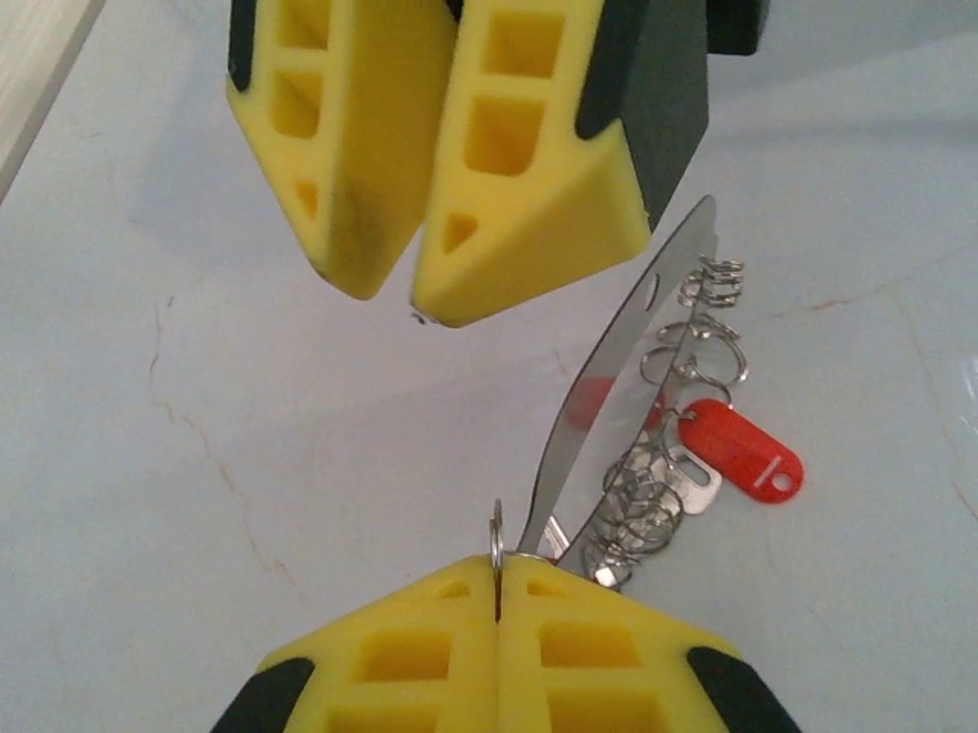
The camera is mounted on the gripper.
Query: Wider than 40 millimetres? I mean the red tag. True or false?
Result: false
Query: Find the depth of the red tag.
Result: around 220 millimetres
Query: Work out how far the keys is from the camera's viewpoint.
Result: around 228 millimetres
